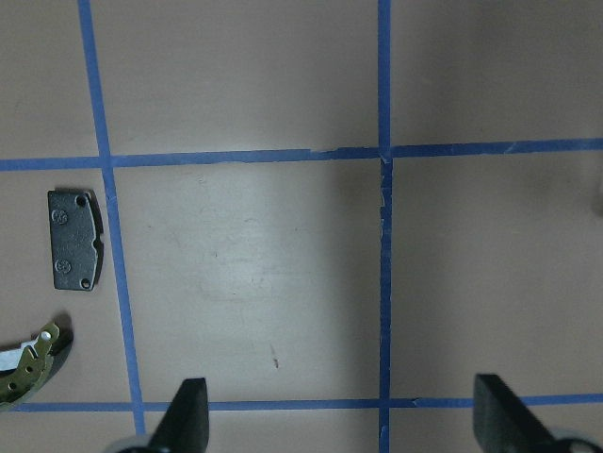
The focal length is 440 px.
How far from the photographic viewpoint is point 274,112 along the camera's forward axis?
0.363 metres

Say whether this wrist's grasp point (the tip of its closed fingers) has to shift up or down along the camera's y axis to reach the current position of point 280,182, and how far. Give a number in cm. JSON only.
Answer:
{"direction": "up", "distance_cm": 9.7}

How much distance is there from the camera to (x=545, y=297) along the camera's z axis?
39.3 cm

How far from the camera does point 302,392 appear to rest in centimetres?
42.0

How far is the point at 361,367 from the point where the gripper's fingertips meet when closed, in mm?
267

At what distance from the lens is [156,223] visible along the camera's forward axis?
0.387m

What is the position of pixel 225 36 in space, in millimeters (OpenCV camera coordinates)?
(-63, -154, 351)

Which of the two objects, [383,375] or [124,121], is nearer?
[124,121]

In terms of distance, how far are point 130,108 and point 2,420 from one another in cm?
34.1

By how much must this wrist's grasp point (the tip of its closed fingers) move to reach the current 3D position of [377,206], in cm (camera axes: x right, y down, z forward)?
(5.1, -7.7, 21.8)

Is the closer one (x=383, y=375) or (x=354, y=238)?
(x=354, y=238)

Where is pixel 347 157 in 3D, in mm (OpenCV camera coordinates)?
(37, -60, 370)

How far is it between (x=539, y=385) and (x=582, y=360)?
0.046 metres

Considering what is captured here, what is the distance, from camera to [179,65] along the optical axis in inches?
14.07

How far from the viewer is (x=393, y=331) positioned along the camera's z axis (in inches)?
15.91

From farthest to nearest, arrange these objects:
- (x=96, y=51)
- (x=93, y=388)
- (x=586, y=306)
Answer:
(x=93, y=388)
(x=586, y=306)
(x=96, y=51)

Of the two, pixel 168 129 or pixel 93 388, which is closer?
pixel 168 129

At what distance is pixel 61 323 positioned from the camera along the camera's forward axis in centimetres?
41.1

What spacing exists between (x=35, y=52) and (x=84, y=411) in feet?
1.098

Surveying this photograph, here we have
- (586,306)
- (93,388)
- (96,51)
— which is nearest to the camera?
(96,51)

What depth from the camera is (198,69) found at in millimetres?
358

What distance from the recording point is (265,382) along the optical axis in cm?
41.9

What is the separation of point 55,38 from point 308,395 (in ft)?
1.260

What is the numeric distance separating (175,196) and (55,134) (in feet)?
0.373

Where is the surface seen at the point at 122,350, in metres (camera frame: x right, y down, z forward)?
(-0.173, 0.116, 0.415)

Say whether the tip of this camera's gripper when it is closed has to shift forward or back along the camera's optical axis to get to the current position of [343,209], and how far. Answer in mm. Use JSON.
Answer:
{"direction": "forward", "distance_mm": 220}

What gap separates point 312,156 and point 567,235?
233 millimetres
